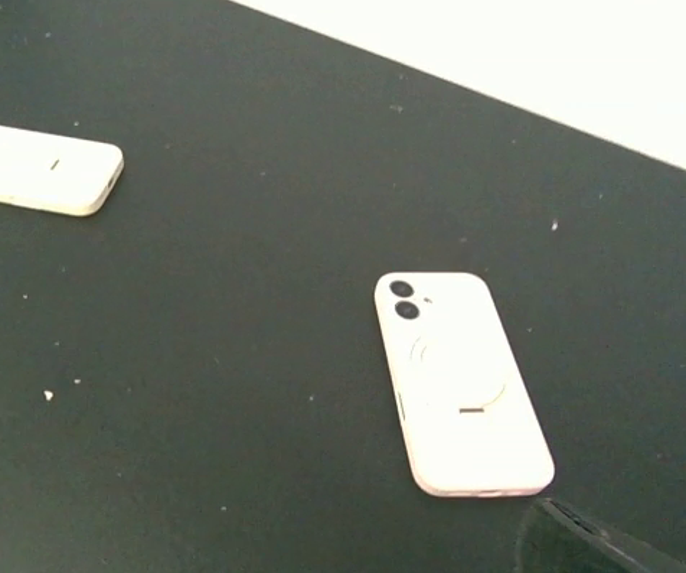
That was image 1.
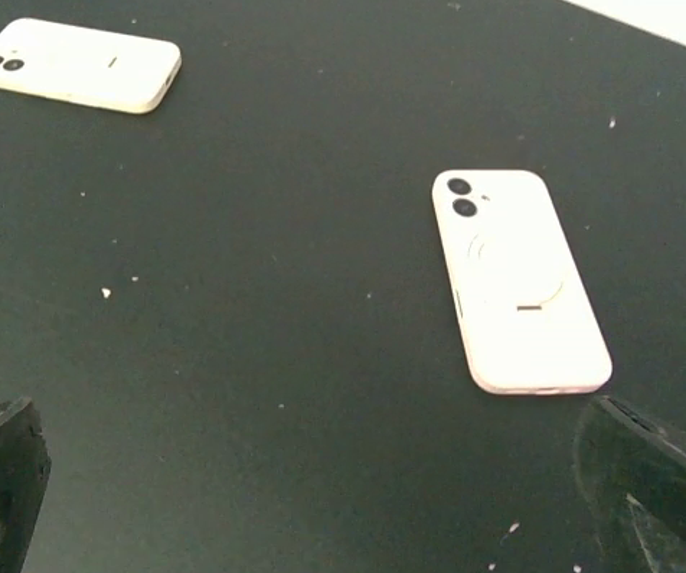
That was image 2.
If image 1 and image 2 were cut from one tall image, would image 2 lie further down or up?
Down
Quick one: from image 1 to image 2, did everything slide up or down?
Up
